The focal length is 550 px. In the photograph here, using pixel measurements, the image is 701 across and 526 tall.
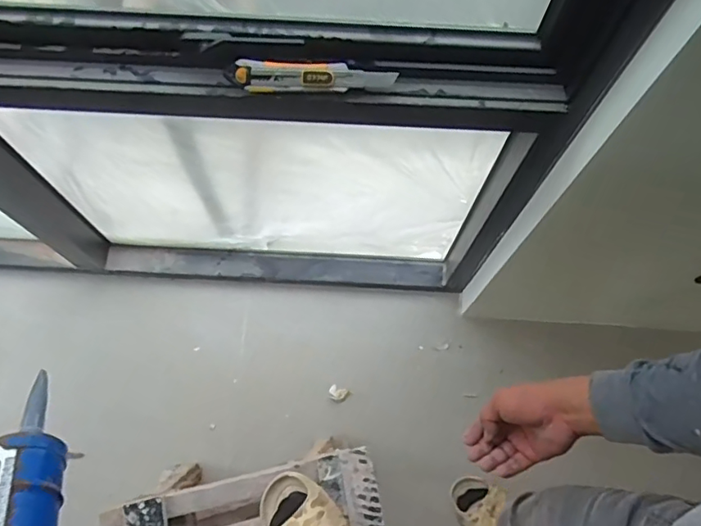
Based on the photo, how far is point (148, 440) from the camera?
1.346 metres

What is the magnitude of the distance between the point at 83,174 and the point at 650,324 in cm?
134.9

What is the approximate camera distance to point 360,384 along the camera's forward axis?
1365mm

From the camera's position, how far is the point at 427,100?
71.0cm

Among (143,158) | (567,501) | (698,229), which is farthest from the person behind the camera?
(143,158)

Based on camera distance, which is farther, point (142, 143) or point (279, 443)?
point (279, 443)

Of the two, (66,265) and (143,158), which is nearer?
(143,158)

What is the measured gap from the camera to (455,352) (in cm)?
141.2

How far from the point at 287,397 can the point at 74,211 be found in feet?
2.194

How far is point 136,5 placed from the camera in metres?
0.732

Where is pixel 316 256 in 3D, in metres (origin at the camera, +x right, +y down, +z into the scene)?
(-0.090, -0.018, 1.442)

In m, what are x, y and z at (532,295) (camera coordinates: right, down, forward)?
(0.441, 0.078, 1.322)

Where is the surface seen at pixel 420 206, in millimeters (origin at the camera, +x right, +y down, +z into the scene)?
(155, -124, 1207)

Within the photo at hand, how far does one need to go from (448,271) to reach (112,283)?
0.878m

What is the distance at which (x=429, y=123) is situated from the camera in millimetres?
739

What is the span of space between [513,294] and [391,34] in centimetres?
82.4

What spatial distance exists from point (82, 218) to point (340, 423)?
2.596 feet

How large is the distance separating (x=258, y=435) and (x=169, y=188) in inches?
24.82

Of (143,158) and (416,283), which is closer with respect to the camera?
(143,158)

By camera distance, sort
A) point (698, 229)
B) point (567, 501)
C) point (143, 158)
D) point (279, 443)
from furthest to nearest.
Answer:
point (279, 443), point (143, 158), point (698, 229), point (567, 501)

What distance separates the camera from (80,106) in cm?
75.3

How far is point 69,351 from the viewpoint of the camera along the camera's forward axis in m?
1.385

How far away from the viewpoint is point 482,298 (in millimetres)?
1378
